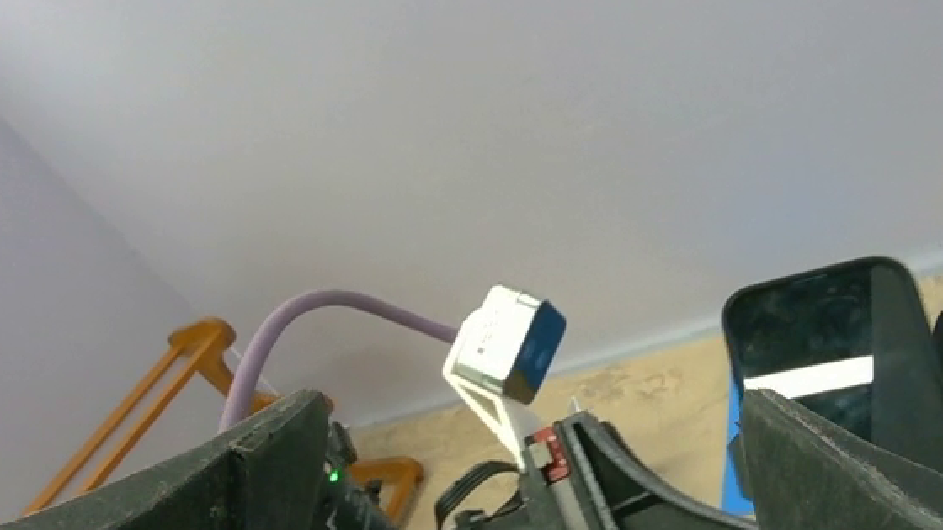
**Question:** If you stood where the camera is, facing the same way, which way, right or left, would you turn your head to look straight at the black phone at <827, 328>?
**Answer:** right

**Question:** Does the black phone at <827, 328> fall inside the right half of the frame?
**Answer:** yes

